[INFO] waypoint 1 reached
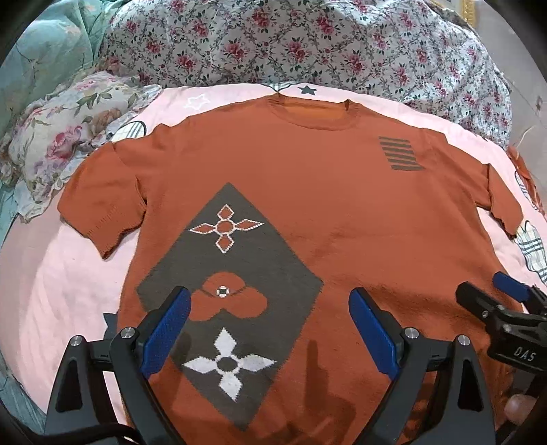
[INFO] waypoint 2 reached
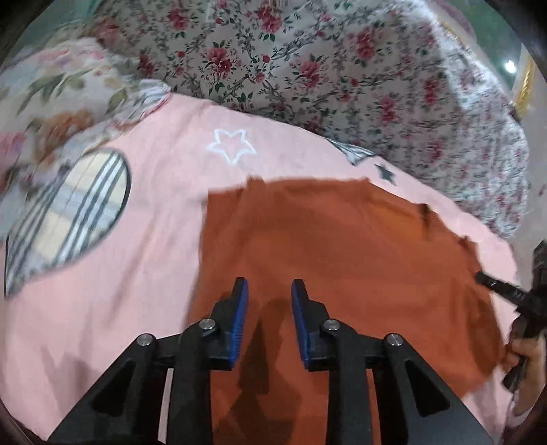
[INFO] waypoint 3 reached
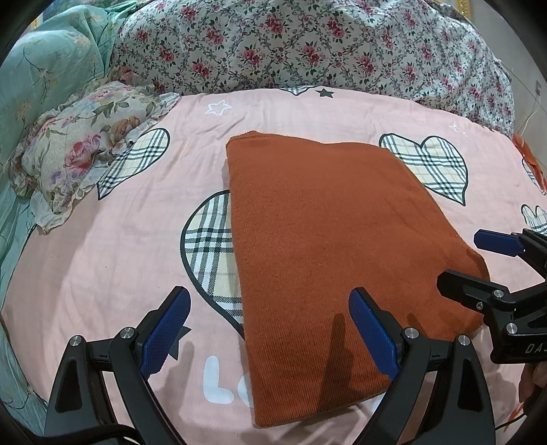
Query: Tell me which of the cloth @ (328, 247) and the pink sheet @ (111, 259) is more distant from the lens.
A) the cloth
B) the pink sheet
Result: B
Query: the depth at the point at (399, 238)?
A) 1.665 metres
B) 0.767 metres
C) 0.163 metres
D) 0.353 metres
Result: C
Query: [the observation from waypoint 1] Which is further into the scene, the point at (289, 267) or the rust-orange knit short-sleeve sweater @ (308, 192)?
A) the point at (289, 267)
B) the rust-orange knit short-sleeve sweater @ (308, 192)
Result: B
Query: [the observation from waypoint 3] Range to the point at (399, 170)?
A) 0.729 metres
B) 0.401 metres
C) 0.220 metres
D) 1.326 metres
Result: C
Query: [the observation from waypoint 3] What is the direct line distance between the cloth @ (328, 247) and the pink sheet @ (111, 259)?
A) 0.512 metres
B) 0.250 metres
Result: B
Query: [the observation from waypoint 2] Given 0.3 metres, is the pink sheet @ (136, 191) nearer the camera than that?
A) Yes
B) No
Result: A
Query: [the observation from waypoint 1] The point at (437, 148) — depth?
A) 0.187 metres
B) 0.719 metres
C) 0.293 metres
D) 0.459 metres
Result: C
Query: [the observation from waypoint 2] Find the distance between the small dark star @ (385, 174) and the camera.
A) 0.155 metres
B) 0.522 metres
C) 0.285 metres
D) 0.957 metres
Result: C
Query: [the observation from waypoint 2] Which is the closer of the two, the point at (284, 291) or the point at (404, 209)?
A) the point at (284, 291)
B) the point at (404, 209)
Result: A
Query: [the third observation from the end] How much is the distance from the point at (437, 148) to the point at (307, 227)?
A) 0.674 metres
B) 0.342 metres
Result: B
